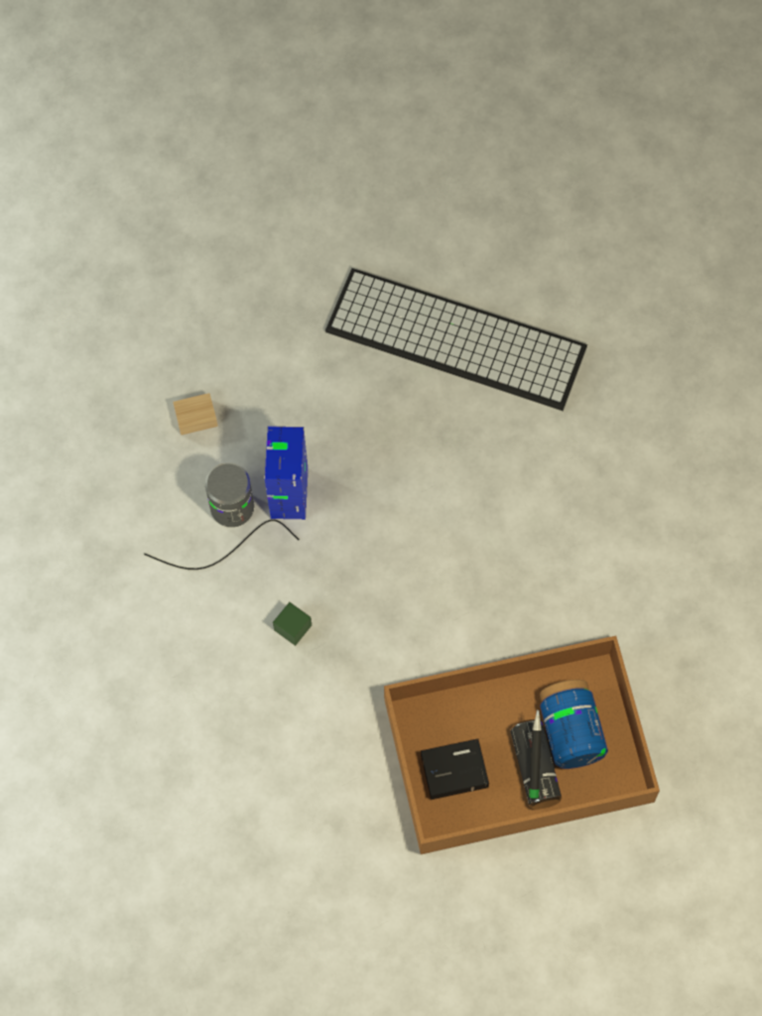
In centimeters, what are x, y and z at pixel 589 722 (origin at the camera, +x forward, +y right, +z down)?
(331.5, 32.7, 33.6)

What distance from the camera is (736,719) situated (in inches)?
133.89

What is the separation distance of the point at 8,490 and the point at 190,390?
35.2 cm

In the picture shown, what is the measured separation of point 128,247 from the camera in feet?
12.252

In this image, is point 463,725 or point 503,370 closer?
point 463,725

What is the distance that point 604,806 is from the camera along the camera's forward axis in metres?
3.295

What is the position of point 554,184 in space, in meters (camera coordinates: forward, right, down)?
(3.775, 0.309, -0.577)

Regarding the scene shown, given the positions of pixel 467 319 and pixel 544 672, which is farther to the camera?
pixel 467 319

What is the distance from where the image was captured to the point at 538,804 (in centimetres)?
330.6

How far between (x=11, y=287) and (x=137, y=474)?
42.8 cm

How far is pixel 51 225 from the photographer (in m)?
3.752

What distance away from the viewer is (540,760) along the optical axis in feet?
10.791

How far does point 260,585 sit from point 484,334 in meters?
0.590

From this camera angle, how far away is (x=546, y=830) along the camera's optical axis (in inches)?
131.31

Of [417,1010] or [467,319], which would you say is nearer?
[417,1010]

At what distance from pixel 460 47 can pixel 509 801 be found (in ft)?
4.644

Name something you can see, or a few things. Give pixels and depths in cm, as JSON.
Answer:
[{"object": "block", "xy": [194, 414], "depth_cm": 358.1}, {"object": "box", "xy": [286, 472], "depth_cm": 338.1}]

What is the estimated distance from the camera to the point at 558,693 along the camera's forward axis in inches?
131.28
